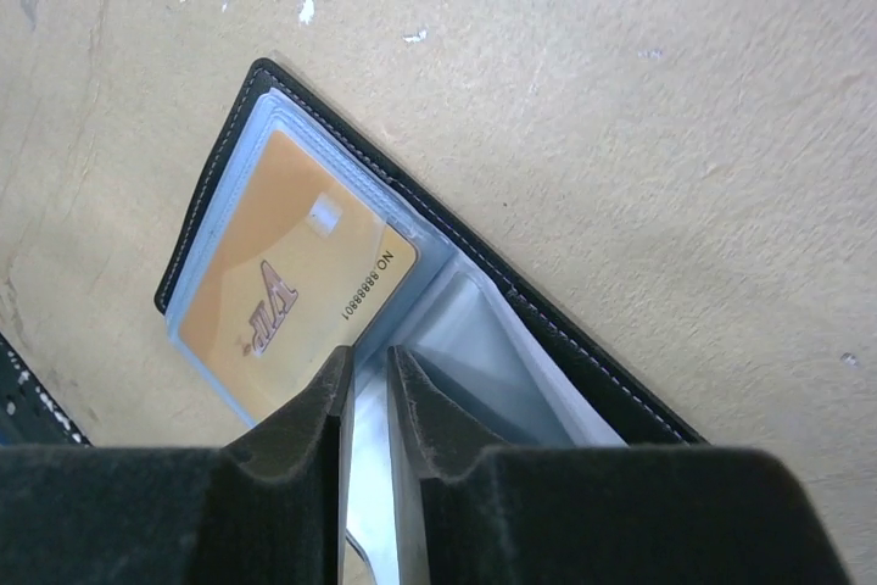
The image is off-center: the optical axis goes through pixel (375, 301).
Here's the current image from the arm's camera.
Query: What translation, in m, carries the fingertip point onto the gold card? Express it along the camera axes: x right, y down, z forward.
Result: -0.017, -0.025, 0.000
